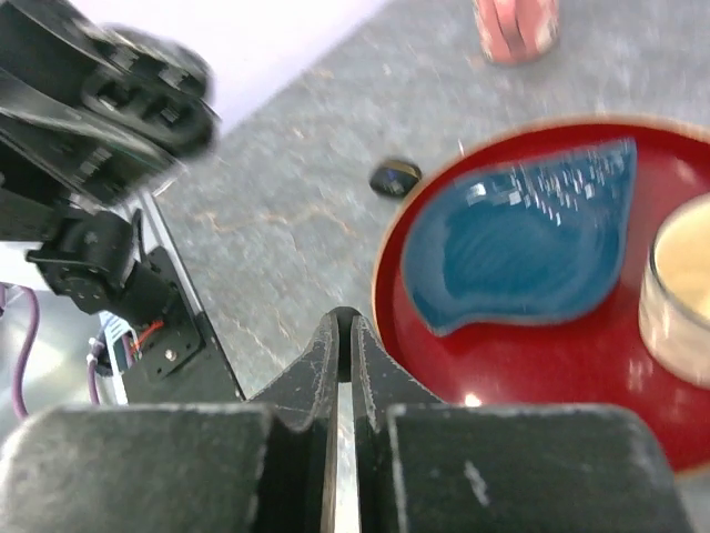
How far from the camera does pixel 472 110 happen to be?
1.588 ft

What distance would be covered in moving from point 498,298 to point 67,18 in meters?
0.311

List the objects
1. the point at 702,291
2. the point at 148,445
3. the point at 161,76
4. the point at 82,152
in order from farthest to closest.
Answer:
the point at 702,291, the point at 82,152, the point at 161,76, the point at 148,445

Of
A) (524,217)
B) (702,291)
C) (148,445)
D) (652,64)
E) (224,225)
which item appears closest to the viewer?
(148,445)

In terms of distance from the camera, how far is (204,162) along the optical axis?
26.07 inches

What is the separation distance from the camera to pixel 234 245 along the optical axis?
52.7 cm

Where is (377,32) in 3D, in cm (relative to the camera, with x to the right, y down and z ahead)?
(3.8, -35.8, 65.7)

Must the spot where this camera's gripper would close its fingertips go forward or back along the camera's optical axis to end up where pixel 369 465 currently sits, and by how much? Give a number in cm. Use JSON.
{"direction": "back", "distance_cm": 10.0}

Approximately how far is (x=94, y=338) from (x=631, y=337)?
0.567 metres

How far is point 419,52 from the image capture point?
0.583m

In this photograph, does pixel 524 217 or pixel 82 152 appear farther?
pixel 524 217

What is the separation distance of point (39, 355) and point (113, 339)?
132 millimetres

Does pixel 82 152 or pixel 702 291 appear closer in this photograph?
pixel 82 152

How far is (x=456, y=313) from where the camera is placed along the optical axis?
1.071 feet

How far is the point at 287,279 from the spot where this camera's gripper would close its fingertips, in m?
0.321

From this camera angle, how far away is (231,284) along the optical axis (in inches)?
19.45

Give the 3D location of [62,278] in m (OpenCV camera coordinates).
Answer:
(-0.266, 0.010, 0.394)

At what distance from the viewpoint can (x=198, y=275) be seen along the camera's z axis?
1.730ft

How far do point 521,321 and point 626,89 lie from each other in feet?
0.904

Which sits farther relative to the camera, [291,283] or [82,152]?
[291,283]

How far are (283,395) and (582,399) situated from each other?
0.273m

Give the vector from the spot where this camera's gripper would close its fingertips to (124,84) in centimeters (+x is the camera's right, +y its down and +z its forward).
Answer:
(-10.2, -10.4, 4.7)

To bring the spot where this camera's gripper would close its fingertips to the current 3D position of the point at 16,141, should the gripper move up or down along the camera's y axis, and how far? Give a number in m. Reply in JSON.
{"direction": "up", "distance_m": 0.082}

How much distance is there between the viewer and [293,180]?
549 millimetres

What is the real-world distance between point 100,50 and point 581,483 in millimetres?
260

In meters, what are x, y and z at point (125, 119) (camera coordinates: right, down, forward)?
(-0.102, -0.066, 0.192)

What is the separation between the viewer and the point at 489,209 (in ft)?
1.205
